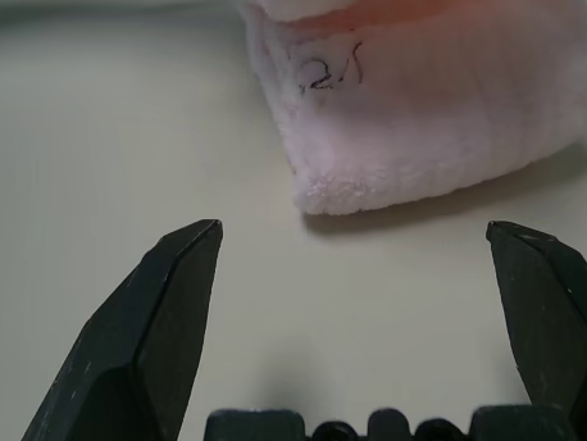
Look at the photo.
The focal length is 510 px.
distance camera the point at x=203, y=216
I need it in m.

About 0.192 meters.

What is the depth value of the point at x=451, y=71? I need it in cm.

About 19.7 centimeters.

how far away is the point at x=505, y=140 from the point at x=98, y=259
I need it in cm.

About 15.7 centimeters.

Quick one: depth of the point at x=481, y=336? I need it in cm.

About 15.9 centimeters.

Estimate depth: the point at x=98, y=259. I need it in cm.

About 17.8 centimeters.

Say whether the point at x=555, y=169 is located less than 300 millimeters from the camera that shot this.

Yes.

